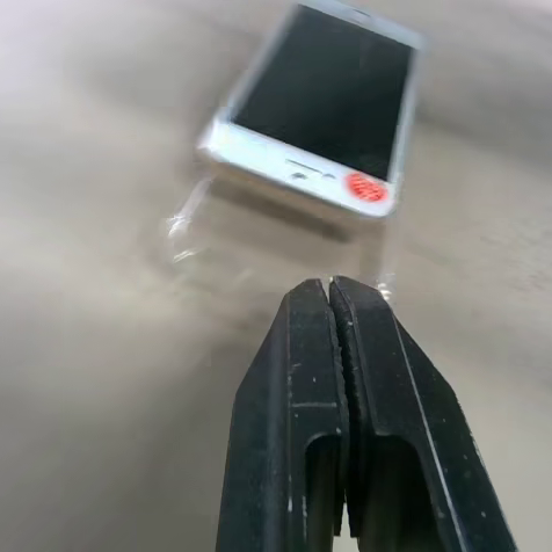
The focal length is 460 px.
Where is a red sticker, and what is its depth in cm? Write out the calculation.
Location: (363, 187)
Edge pixels: (347, 179), (384, 198)
Size in the image = √((384 − 347)² + (198 − 179)²) = 42 px
True size ≈ 1.2 cm
Depth = focal length × true size ÷ size in the image = 460 × 1.2 ÷ 42 = 13.1 cm
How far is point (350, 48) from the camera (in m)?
0.17
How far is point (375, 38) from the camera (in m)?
0.18
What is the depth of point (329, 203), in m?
0.12
